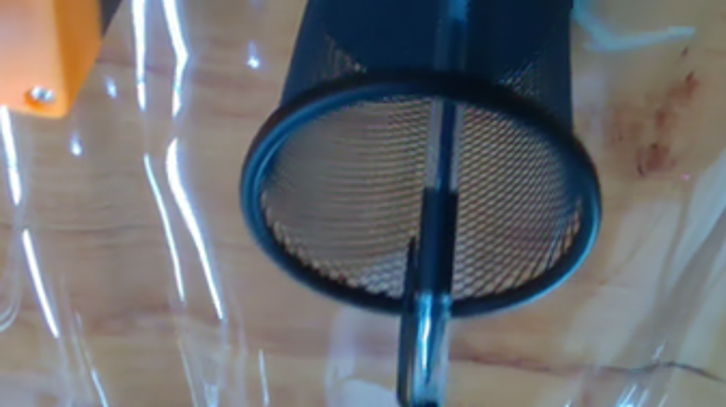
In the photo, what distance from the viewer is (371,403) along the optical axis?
492 millimetres

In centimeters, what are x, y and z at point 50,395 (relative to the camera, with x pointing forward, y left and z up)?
(52.8, 16.2, -10.0)

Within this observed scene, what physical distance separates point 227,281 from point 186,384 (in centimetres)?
9.7

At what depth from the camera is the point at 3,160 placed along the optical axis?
387mm

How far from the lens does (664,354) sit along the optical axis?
1.388 feet

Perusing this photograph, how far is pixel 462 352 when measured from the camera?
0.444m

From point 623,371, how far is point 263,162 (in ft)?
0.883

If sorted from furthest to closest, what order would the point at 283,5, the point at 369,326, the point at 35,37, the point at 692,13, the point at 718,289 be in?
the point at 369,326 → the point at 718,289 → the point at 283,5 → the point at 692,13 → the point at 35,37

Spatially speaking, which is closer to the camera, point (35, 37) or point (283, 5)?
point (35, 37)

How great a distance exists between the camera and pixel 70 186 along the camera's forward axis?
15.51 inches

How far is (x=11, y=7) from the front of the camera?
0.801ft

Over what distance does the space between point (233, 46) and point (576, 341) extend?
20.3cm

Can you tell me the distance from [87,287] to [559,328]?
0.687ft

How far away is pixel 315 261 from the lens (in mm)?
263

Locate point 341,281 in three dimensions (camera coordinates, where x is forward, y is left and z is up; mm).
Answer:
(265, 6, -21)

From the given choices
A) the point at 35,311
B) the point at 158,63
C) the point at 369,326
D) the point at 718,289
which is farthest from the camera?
the point at 35,311

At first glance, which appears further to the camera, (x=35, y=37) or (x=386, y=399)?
(x=386, y=399)

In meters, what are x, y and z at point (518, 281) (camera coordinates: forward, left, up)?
(0.257, -0.041, -0.021)

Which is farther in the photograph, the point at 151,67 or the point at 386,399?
the point at 386,399

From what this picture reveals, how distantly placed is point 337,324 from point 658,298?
0.141 metres

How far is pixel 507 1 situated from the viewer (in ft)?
0.874

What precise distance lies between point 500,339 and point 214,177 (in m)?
0.148

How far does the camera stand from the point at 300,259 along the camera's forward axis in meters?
0.260
